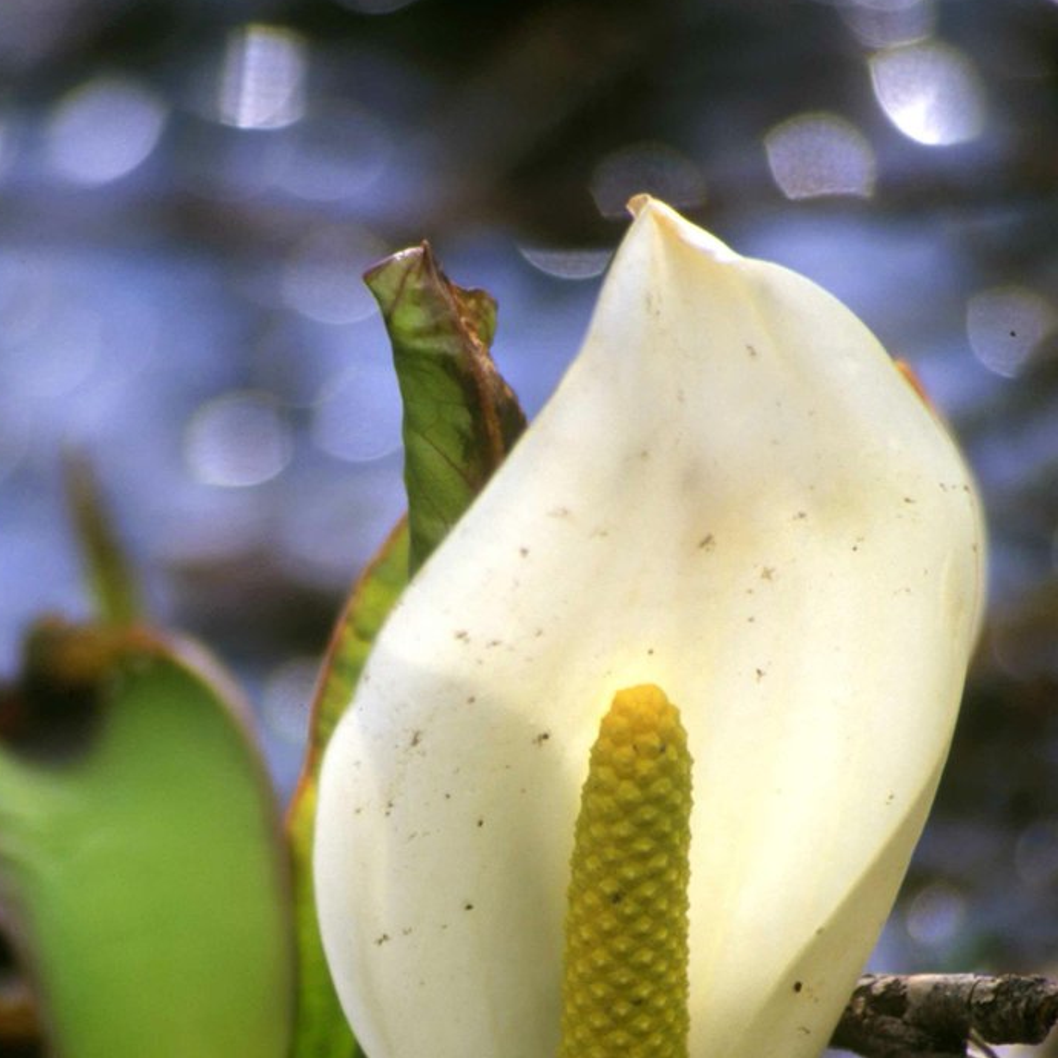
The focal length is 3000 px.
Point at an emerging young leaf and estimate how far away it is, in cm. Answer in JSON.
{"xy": [141, 962], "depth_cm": 39.4}
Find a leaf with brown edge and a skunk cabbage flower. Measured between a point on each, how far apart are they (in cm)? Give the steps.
Leaf with brown edge: at (442, 390), depth ~ 33.8 cm
Skunk cabbage flower: at (646, 808), depth ~ 32.0 cm
Gap across the image ~ 5.2 cm
Depth gap = 33.8 - 32.0 = 1.8 cm
Distance = sqrt(gap across the image**2 + depth gap**2) = sqrt(5.2**2 + 1.8**2) = 5.5 cm
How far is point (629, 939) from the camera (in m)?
0.32
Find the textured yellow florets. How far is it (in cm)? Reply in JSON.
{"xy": [623, 972], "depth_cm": 32.5}
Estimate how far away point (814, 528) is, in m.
0.33
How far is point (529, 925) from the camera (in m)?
0.34
